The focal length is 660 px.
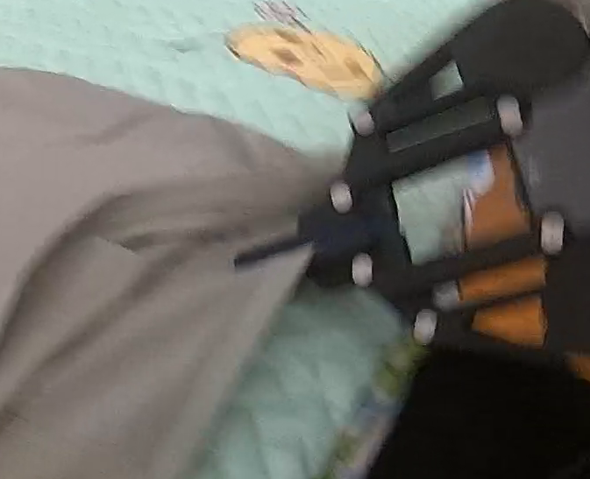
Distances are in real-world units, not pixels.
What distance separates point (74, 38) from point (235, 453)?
0.290m

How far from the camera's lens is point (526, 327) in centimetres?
18.8

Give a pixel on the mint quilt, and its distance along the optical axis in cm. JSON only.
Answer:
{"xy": [125, 8], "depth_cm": 41.6}

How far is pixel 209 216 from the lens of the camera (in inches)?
9.84

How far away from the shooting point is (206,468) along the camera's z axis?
0.595ft

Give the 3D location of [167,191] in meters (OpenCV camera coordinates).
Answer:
(-0.049, -0.020, 0.256)

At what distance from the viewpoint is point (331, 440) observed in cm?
20.6

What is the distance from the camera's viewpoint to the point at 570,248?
18.4cm

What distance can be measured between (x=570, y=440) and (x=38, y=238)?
0.212 m

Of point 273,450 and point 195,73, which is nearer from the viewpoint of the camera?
point 273,450

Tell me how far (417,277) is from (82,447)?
112 millimetres

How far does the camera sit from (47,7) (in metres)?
0.408

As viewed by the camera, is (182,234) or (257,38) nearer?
(182,234)

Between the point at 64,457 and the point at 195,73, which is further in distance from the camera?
the point at 195,73

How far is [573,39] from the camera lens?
0.188 meters

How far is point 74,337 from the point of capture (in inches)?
7.79

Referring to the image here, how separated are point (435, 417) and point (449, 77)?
0.119m

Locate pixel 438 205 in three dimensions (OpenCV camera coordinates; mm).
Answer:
(67, -18, 301)
